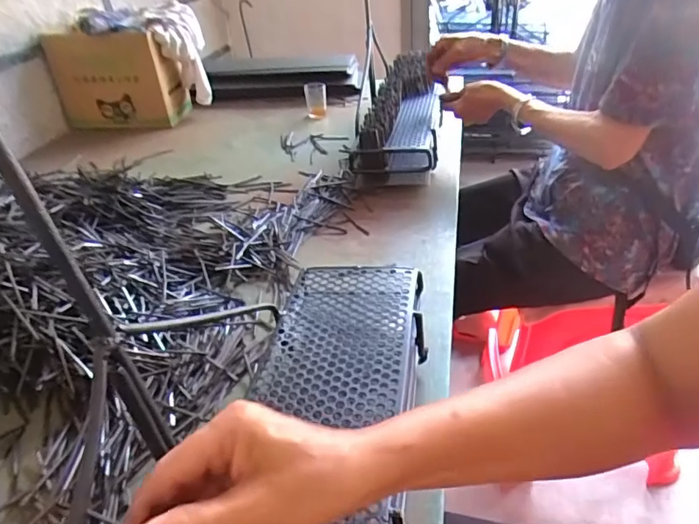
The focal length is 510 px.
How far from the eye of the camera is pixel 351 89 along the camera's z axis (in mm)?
1524

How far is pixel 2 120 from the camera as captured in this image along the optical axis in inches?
52.35

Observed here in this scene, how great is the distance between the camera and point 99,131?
4.772ft

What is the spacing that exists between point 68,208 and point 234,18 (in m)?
1.748

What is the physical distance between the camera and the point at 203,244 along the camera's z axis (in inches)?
32.94

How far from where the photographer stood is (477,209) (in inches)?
43.61

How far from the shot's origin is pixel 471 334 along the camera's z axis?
1481 mm

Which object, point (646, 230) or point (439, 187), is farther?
point (439, 187)

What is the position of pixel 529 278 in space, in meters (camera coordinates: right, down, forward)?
(0.298, 0.027, 0.839)

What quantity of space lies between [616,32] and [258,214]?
2.029 ft

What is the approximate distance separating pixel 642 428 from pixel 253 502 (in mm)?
244

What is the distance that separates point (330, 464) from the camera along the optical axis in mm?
258

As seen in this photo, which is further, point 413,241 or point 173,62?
point 173,62

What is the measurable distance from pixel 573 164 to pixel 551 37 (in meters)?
1.812

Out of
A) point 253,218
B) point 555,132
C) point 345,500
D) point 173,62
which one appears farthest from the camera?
point 173,62

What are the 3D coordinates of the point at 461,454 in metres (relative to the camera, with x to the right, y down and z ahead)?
(0.065, 0.112, 0.293)

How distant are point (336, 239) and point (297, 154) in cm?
40.5

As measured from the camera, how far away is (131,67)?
1.361 metres

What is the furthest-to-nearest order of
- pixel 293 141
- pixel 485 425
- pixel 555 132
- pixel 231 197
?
pixel 293 141, pixel 231 197, pixel 555 132, pixel 485 425

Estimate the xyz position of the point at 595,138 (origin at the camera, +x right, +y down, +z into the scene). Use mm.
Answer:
(358, -180, 737)

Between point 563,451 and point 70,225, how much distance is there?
28.35 inches

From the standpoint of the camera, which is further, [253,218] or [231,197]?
[231,197]

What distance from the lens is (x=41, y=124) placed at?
141.7cm
